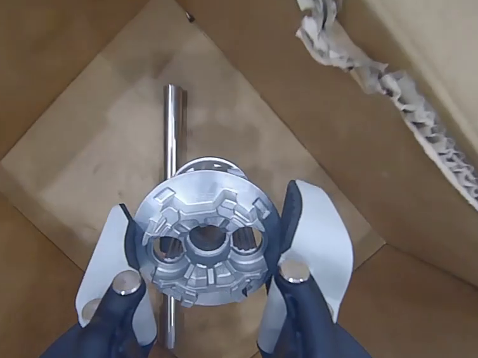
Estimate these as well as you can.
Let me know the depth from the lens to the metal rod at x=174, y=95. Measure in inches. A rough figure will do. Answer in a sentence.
The metal rod at x=174, y=95 lies at roughly 10 inches from the camera.
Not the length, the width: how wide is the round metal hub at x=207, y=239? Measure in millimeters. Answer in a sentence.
The true width of the round metal hub at x=207, y=239 is 60 millimeters.
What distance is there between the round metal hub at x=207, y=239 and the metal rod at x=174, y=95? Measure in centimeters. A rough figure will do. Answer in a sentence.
A string stretched from the round metal hub at x=207, y=239 to the metal rod at x=174, y=95 would measure 15 centimeters.
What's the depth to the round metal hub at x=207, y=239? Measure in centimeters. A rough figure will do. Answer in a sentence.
The z-distance from the camera to the round metal hub at x=207, y=239 is 13 centimeters.
